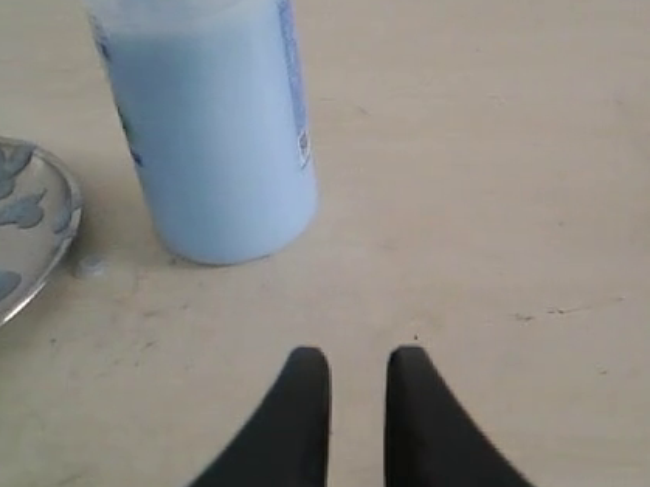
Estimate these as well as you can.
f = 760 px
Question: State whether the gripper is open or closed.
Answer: Slightly open

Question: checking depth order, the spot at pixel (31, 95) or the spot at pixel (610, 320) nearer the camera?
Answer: The spot at pixel (610, 320).

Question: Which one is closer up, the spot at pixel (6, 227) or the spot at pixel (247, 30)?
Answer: The spot at pixel (247, 30).

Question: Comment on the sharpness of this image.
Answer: The image is rather soft and slightly blurry.

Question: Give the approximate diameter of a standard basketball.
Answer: A standard basketball is about 24 centimeters in diameter.

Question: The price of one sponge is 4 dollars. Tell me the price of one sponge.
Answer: One sponge costs 4 dollars.

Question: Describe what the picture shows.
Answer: Two dark gripper fingers point toward a pale, lightly marked surface holding a light blue container and part of a shiny, silvery round object with grey-blue patterns.

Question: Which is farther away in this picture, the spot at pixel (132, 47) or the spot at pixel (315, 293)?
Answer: The spot at pixel (315, 293).

